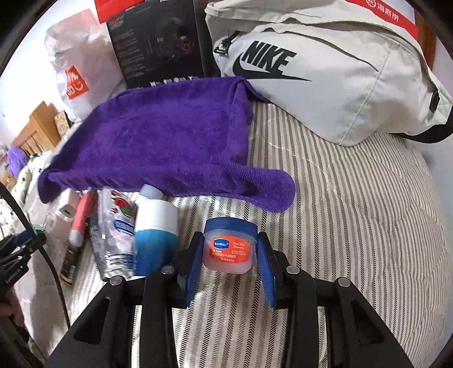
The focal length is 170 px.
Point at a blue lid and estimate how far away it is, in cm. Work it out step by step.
Position in the image: (233, 224)
Opposite edges: (205, 224), (257, 229)
Span in pixels = √((257 − 205)² + (229 − 224)²) = 52 px
Real span ≈ 3.5 cm
Distance from the camera = focal length × real span / span in pixels = 170 × 3.5 / 52 = 11.4 cm
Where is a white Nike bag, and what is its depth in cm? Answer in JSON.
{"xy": [345, 66], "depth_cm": 11.3}
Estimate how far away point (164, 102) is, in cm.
26.9
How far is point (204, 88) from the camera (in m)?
0.254
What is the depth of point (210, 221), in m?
0.115
